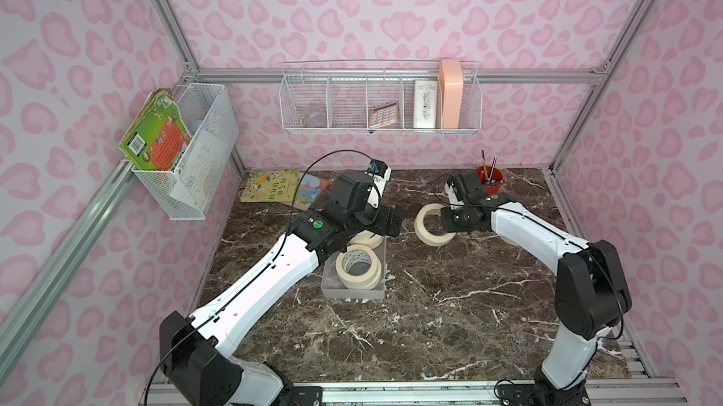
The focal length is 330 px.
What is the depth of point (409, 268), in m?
0.975
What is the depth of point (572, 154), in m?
1.187
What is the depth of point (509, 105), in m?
1.080
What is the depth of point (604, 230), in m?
1.024
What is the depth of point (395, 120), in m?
0.917
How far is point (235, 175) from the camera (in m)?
1.251
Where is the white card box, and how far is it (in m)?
(425, 91), 0.937 m
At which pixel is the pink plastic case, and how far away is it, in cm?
(450, 70), 84.1 cm
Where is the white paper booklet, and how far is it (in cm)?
(195, 190), 74.6 cm
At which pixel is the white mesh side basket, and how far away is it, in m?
(189, 191), 0.741 m
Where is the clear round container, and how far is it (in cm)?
(313, 120), 95.3 cm
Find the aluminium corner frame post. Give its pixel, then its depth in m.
(554, 172), 1.258 m
